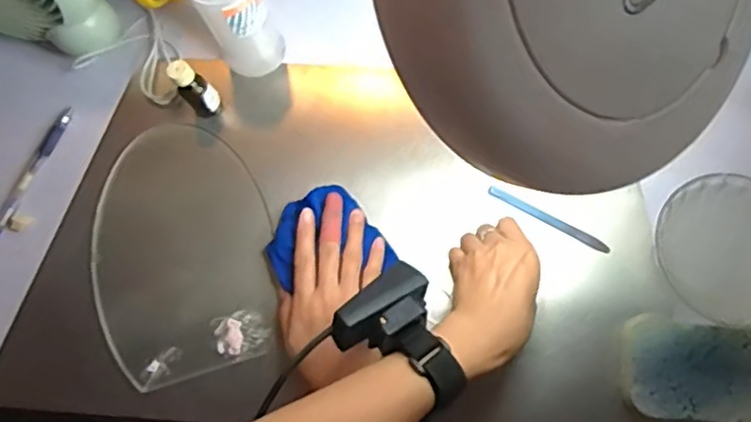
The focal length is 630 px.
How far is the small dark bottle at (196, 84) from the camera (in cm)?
57.4
